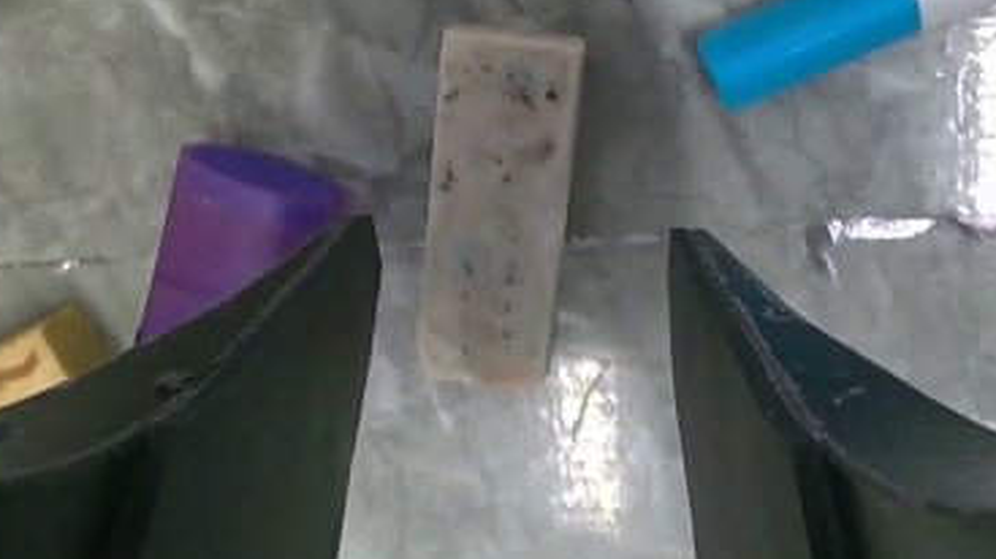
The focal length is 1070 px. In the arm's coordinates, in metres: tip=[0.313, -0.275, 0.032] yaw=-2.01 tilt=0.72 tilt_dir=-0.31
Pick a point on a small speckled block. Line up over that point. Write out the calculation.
Small speckled block: at (506, 202)
Going straight down, the gripper lands at: (530, 233)
Offset right in the image ~ -0.003 m
Offset up in the image ~ 0.005 m
Image right, in the arm's axes = (cos(yaw), sin(yaw)) = (cos(-2.01), sin(-2.01)) = (-0.425, -0.905)
Image up, in the arm's axes = (-sin(yaw), cos(yaw)) = (0.905, -0.425)
Move = offset right * image right + offset up * image up = -0.003 * (-0.425, -0.905) + 0.005 * (0.905, -0.425) = (0.006, 0.001) m
Target = tip + move = (0.313, -0.275) + (0.006, 0.001) = (0.319, -0.274) m
Distance to move = sqrt(0.006**2 + 0.001**2) = 0.006 m
Lined up to begin with (within 0.02 m)? 0.006 < 0.02, so yes
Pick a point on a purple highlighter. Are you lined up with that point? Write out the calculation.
Purple highlighter: at (234, 240)
Going straight down, the gripper lands at: (530, 233)
Offset right in the image ~ -0.044 m
Offset up in the image ~ -0.001 m
Image right, in the arm's axes = (cos(yaw), sin(yaw)) = (cos(-2.01), sin(-2.01)) = (-0.425, -0.905)
Image up, in the arm's axes = (-sin(yaw), cos(yaw)) = (0.905, -0.425)
Move = offset right * image right + offset up * image up = -0.044 * (-0.425, -0.905) + (-0.001) * (0.905, -0.425) = (0.018, 0.040) m
Target = tip + move = (0.313, -0.275) + (0.018, 0.040) = (0.331, -0.235) m
Distance to move = sqrt(0.018**2 + 0.040**2) = 0.044 m
Lined up (within 0.02 m)? 0.044 >= 0.02, so no
